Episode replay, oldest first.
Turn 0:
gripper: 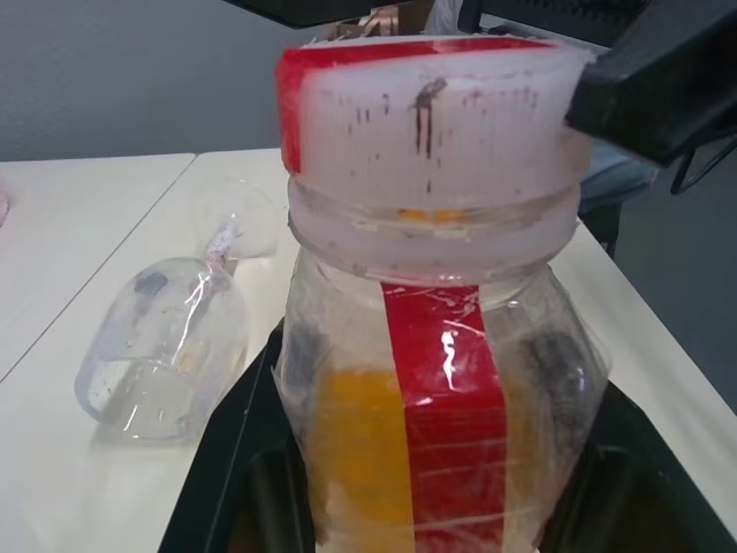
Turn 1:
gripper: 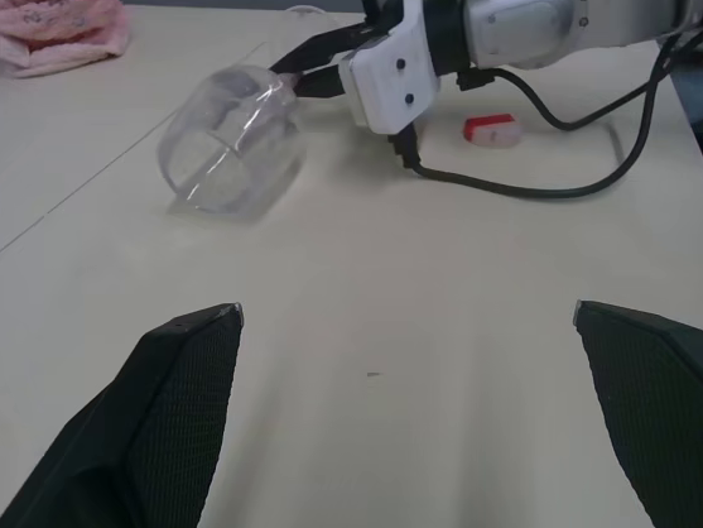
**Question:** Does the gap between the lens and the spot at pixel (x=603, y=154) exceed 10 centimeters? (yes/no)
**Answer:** Yes

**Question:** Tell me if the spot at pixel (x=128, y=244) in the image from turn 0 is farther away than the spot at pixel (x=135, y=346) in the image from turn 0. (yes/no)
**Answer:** Yes

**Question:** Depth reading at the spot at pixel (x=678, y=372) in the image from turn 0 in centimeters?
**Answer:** 25.1 centimeters

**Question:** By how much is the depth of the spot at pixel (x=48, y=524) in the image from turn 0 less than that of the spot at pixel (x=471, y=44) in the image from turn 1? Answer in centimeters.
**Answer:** 9.6 centimeters

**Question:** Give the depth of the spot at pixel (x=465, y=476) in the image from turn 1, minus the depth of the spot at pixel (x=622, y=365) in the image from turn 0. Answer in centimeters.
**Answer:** -8.6 centimeters

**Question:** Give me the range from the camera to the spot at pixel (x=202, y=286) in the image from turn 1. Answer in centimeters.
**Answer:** 25.3 centimeters

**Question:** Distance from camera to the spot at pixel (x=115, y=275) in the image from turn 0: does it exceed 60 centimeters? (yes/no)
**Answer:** No

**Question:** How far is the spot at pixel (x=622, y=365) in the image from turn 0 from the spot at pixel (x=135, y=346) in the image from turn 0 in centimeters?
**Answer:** 25.4 centimeters

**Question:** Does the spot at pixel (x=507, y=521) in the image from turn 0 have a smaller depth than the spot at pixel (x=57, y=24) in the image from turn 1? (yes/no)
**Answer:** Yes

